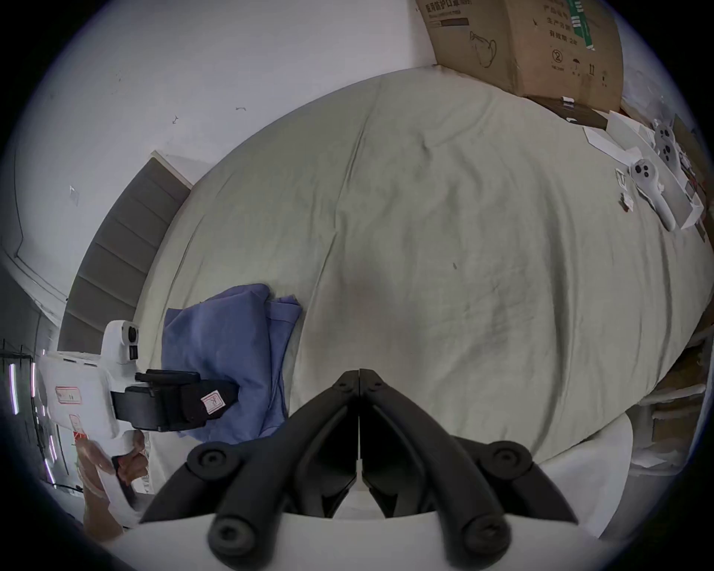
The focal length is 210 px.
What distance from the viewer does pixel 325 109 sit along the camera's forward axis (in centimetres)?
52.9

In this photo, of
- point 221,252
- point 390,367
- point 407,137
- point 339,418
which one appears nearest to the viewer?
point 339,418

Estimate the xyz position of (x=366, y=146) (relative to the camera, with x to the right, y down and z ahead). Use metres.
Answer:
(0.016, -0.236, 0.308)

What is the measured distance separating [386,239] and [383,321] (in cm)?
8.4

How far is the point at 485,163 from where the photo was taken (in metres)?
0.205

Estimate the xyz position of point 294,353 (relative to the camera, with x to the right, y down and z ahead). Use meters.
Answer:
(-0.061, 0.066, 0.194)

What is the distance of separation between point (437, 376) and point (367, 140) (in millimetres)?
370

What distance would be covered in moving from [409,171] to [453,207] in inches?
3.47

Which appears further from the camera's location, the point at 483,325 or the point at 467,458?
the point at 483,325

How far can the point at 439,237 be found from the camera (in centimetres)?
18.9

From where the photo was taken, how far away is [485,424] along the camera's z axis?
11.2 centimetres

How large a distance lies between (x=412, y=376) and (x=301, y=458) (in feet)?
0.394

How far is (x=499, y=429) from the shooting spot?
0.106 metres

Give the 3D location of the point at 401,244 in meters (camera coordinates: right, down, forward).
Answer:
(0.044, -0.040, 0.200)

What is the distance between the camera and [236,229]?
35.2 centimetres

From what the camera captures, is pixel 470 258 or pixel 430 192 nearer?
pixel 470 258

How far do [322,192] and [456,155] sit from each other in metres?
0.197

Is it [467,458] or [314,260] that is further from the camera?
[314,260]

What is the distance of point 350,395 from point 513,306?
0.470ft

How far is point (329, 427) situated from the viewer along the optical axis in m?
0.061

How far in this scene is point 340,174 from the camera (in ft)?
0.960

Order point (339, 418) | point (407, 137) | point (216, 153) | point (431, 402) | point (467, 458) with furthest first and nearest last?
point (216, 153), point (407, 137), point (431, 402), point (339, 418), point (467, 458)

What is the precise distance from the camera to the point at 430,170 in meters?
0.231
